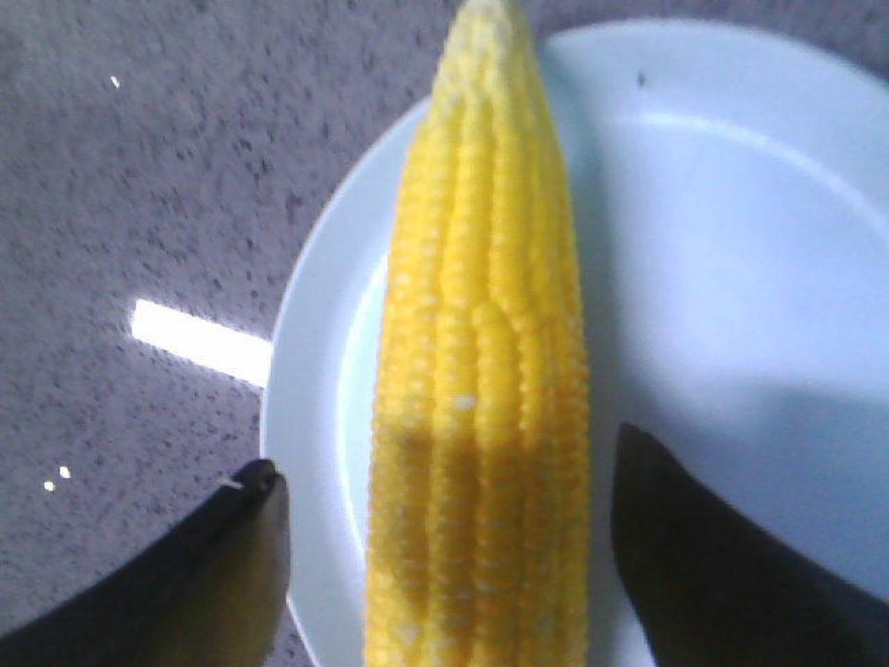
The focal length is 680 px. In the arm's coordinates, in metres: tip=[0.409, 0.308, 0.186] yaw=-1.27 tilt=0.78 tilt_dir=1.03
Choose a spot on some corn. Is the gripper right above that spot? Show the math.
Corn: at (479, 468)
Going straight down, the gripper lands at: (509, 498)
Offset right in the image ≈ -0.006 m
Offset up in the image ≈ 0.006 m
Image right, in the arm's axes = (cos(yaw), sin(yaw)) = (cos(-1.27), sin(-1.27)) = (0.296, -0.955)
Image up, in the arm's axes = (-sin(yaw), cos(yaw)) = (0.955, 0.296)
Move = offset right × image right + offset up × image up = -0.006 × (0.296, -0.955) + 0.006 × (0.955, 0.296) = (0.004, 0.008) m
Target = tip + move = (0.409, 0.308) + (0.004, 0.008) = (0.413, 0.316) m
Distance to move = √(0.004² + 0.008²) = 0.009 m
Lined up (within 0.02 m)? 0.009 < 0.02, so yes
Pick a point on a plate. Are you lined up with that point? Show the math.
Plate: at (727, 149)
Going straight down, the gripper lands at: (509, 498)
Offset right in the image ≈ 0.038 m
Offset up in the image ≈ 0.074 m
Image right, in the arm's axes = (cos(yaw), sin(yaw)) = (cos(-1.27), sin(-1.27)) = (0.296, -0.955)
Image up, in the arm's axes = (-sin(yaw), cos(yaw)) = (0.955, 0.296)
Move = offset right × image right + offset up × image up = 0.038 × (0.296, -0.955) + 0.074 × (0.955, 0.296) = (0.082, -0.014) m
Target = tip + move = (0.409, 0.308) + (0.082, -0.014) = (0.491, 0.294) m
Distance to move = √(0.082² + (-0.014)²) = 0.083 m
Lined up (within 0.02 m)? 0.083 ≥ 0.02, so no
